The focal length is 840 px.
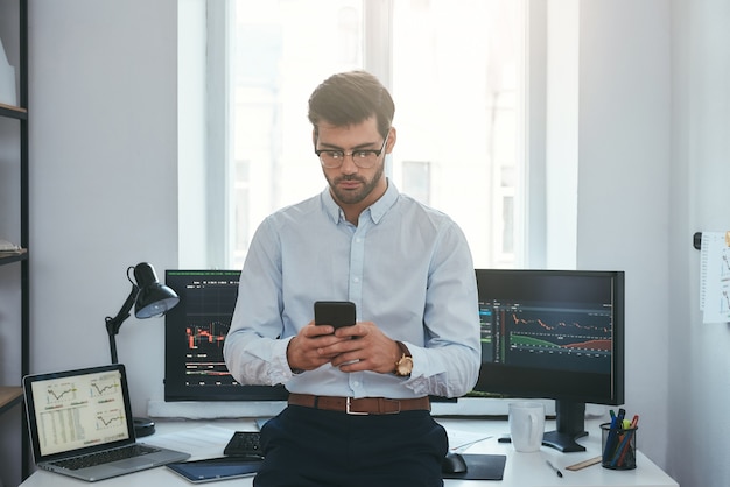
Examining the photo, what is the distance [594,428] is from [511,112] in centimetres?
110

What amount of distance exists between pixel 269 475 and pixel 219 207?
1337 millimetres

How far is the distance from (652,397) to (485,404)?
1.68 ft

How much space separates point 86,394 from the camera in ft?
7.30

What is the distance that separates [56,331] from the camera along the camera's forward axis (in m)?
2.56

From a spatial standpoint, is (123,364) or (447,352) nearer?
(447,352)

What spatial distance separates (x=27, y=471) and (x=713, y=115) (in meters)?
2.23

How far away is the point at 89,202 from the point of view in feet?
8.41

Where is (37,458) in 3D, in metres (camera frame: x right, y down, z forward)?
(-0.81, 0.54, 2.09)

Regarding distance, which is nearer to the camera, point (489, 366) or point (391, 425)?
point (391, 425)

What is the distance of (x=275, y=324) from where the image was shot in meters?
1.84

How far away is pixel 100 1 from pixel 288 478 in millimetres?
1628

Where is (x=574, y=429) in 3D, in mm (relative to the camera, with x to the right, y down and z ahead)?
(571, 507, 2287)

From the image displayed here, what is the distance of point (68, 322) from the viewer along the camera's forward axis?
101 inches

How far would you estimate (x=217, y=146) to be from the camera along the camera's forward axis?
2.84m

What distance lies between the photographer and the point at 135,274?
2.29 meters

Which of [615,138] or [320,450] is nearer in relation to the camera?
[320,450]

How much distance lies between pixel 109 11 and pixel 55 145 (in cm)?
44

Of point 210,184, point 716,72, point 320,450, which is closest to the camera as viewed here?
point 320,450

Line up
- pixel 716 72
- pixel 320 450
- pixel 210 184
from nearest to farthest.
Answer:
pixel 320 450 < pixel 716 72 < pixel 210 184

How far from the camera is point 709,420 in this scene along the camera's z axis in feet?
7.45

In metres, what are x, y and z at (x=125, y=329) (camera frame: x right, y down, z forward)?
(-0.74, 0.26, 2.58)

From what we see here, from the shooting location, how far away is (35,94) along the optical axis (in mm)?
2549
